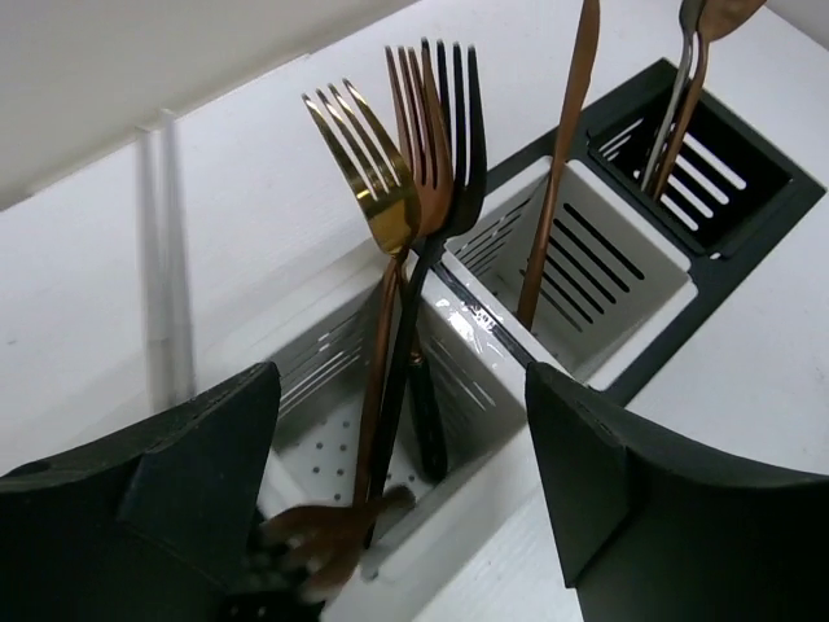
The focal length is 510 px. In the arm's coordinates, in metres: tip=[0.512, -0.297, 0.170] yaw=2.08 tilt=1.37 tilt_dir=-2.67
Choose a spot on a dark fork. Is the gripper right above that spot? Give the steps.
Dark fork: at (470, 171)
Where the gripper would land: (381, 430)
Error right in the image ≈ 0.021 m
Error up in the image ≈ 0.063 m
Image right, in the arm's axes = (cos(yaw), sin(yaw)) = (cos(2.08), sin(2.08)) = (-0.487, 0.873)
Image up, in the arm's axes = (-sin(yaw), cos(yaw)) = (-0.873, -0.487)
Move = error right × image right + error up × image up = 0.021 × (-0.487, 0.873) + 0.063 × (-0.873, -0.487) = (-0.065, -0.012) m
Target = tip + move = (0.512, -0.297) + (-0.065, -0.012) = (0.447, -0.309) m
Length of the move = √((-0.065)² + (-0.012)²) = 0.066 m
Lined up (within 0.02 m)? 0.066 ≥ 0.02, so no
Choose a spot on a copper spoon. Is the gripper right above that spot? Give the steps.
Copper spoon: at (715, 26)
Where the gripper would land: (381, 430)
Error right in the image ≈ 0.149 m
Error up in the image ≈ 0.177 m
Image right, in the arm's axes = (cos(yaw), sin(yaw)) = (cos(2.08), sin(2.08)) = (-0.487, 0.873)
Image up, in the arm's axes = (-sin(yaw), cos(yaw)) = (-0.873, -0.487)
Move = error right × image right + error up × image up = 0.149 × (-0.487, 0.873) + 0.177 × (-0.873, -0.487) = (-0.227, 0.044) m
Target = tip + move = (0.512, -0.297) + (-0.227, 0.044) = (0.285, -0.253) m
Length of the move = √((-0.227)² + 0.044²) = 0.231 m
Lined up (within 0.02 m)? 0.231 ≥ 0.02, so no
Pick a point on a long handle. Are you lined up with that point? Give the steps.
Long handle: at (586, 48)
Where the gripper would land: (381, 430)
Error right in the image ≈ 0.072 m
Error up in the image ≈ 0.134 m
Image right, in the arm's axes = (cos(yaw), sin(yaw)) = (cos(2.08), sin(2.08)) = (-0.487, 0.873)
Image up, in the arm's axes = (-sin(yaw), cos(yaw)) = (-0.873, -0.487)
Move = error right × image right + error up × image up = 0.072 × (-0.487, 0.873) + 0.134 × (-0.873, -0.487) = (-0.152, -0.002) m
Target = tip + move = (0.512, -0.297) + (-0.152, -0.002) = (0.360, -0.299) m
Length of the move = √((-0.152)² + (-0.002)²) = 0.152 m
Lined up (within 0.02 m)? 0.152 ≥ 0.02, so no
